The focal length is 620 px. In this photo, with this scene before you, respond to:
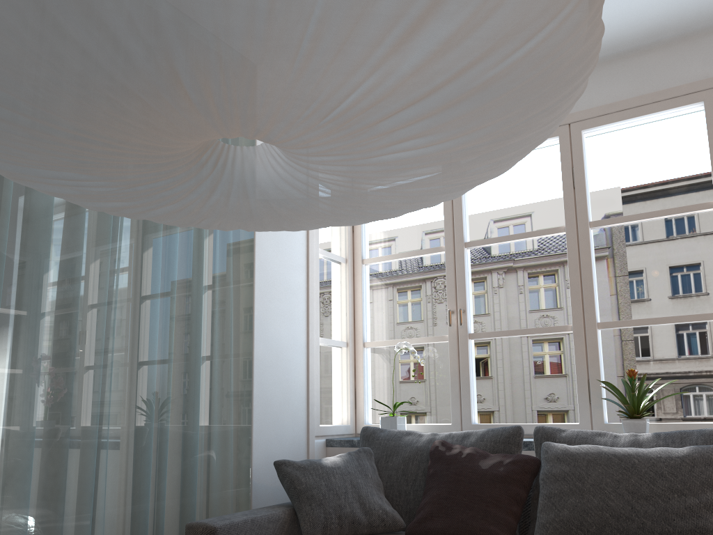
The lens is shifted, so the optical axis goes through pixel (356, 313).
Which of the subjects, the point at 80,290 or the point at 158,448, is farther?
the point at 158,448

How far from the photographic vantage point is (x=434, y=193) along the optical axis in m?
1.50

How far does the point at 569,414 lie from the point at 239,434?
57.8 m

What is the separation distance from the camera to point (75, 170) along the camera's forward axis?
1266 millimetres

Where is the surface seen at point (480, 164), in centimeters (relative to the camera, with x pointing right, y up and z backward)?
(27, 33, -136)

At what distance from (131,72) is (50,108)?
0.65ft

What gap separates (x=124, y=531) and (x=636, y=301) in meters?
58.8

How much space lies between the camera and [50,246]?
85.5 inches

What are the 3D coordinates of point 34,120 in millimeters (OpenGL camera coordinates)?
(-565, 339, -1080)

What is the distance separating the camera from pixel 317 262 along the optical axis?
358 cm

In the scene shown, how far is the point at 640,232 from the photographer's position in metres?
55.1

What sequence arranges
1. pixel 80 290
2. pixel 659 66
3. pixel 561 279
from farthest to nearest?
pixel 561 279, pixel 659 66, pixel 80 290

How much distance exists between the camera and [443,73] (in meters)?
0.99

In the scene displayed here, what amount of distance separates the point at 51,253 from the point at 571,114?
2652mm

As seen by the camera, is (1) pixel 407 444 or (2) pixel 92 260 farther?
(1) pixel 407 444

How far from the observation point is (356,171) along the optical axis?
1296 mm

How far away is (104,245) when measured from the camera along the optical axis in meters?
2.36

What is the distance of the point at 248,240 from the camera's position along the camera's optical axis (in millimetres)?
3090

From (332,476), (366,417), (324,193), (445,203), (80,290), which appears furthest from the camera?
(366,417)

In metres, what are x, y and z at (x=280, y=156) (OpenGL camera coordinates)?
(-0.16, 0.34, -1.34)

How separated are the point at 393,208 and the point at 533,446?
1.74 m

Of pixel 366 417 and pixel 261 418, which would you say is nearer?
pixel 261 418

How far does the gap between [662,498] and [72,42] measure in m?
2.18
